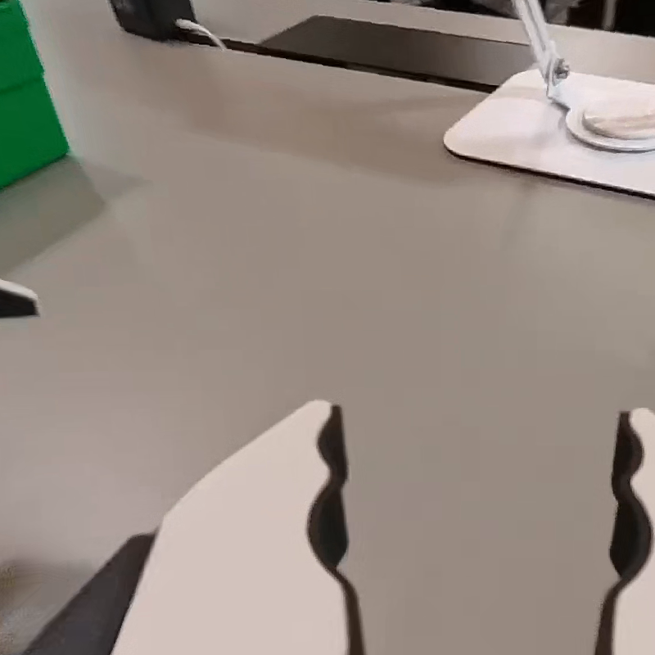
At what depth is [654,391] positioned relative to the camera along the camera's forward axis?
0.269 meters

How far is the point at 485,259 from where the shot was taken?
1.217ft

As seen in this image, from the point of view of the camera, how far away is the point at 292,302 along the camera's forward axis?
367 millimetres

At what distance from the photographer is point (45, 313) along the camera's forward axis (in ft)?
1.288

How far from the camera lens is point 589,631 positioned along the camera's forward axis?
0.622ft

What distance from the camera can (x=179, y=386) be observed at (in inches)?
12.90
